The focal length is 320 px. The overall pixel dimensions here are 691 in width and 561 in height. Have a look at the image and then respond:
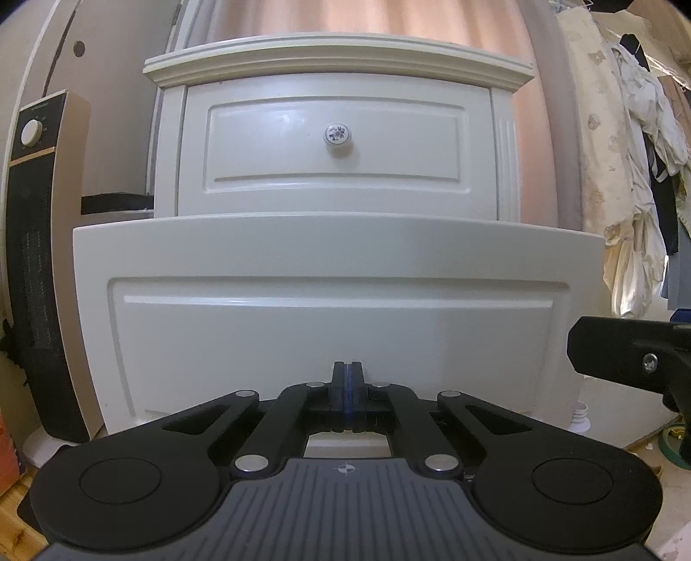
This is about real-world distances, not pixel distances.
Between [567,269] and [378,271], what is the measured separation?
12.4 centimetres

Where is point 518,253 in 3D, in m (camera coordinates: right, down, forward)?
(0.099, -0.022, 0.165)

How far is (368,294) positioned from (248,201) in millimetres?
248

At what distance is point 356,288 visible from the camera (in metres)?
0.170

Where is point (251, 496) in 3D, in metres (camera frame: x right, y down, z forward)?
(-0.018, 0.038, 0.050)

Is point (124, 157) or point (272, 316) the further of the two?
point (124, 157)

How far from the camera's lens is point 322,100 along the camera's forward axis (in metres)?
0.339

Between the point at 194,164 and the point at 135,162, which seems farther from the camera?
the point at 135,162

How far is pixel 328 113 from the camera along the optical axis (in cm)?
34.2

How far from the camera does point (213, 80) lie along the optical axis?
1.073ft

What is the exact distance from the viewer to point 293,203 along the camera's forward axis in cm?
35.9

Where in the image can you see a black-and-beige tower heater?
(41,268)

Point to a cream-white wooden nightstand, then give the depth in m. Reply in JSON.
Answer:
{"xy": [341, 69], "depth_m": 0.330}

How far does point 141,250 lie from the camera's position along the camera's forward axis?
0.159m

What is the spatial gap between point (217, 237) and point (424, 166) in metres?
0.281

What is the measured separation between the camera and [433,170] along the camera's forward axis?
0.357 meters

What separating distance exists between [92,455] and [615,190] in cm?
108.9

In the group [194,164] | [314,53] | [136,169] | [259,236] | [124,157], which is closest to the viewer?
[259,236]

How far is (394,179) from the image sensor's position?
359mm
